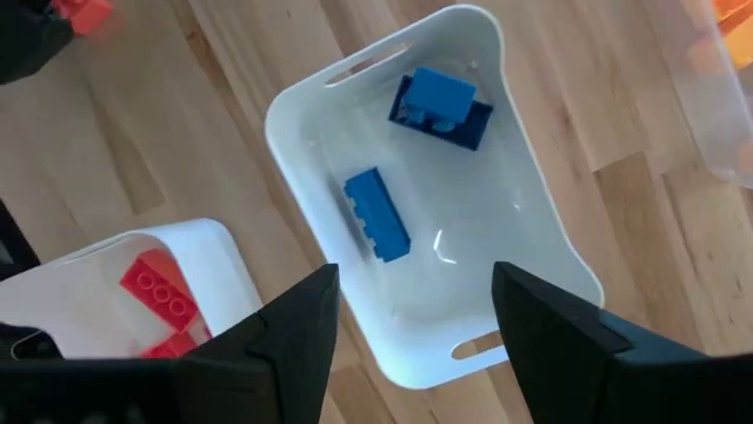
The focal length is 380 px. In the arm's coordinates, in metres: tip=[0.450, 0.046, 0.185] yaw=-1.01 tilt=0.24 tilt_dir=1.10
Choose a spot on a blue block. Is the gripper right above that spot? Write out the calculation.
Blue block: pixel (374, 210)
Going straight down, the gripper lands at: (426, 201)
Gap right in the picture ≈ -0.035 m
Gap up in the picture ≈ -0.003 m
Picture right, in the arm's axes = (cos(yaw), sin(yaw)) = (cos(-1.01), sin(-1.01)) = (0.532, -0.847)
Picture up, in the arm's axes = (-sin(yaw), cos(yaw)) = (0.847, 0.532)
Move = gap right · picture right + gap up · picture up = -0.035 · (0.532, -0.847) + (-0.003) · (0.847, 0.532) = (-0.021, 0.028) m
Target = tip + move = (0.450, 0.046) + (-0.021, 0.028) = (0.429, 0.074) m
Distance to move = √((-0.021)² + 0.028²) = 0.035 m
Lined up (within 0.02 m)? 0.035 ≥ 0.02, so no
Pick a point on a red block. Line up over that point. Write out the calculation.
Red block: pixel (142, 282)
Going straight down, the gripper lands at: (426, 201)
Gap right in the picture ≈ -0.220 m
Gap up in the picture ≈ -0.064 m
Picture right, in the arm's axes = (cos(yaw), sin(yaw)) = (cos(-1.01), sin(-1.01)) = (0.532, -0.847)
Picture up, in the arm's axes = (-sin(yaw), cos(yaw)) = (0.847, 0.532)
Move = gap right · picture right + gap up · picture up = -0.220 · (0.532, -0.847) + (-0.064) · (0.847, 0.532) = (-0.171, 0.152) m
Target = tip + move = (0.450, 0.046) + (-0.171, 0.152) = (0.279, 0.198) m
Distance to move = √((-0.171)² + 0.152²) = 0.229 m
Lined up to begin with (within 0.02 m)? 0.229 ≥ 0.02, so no
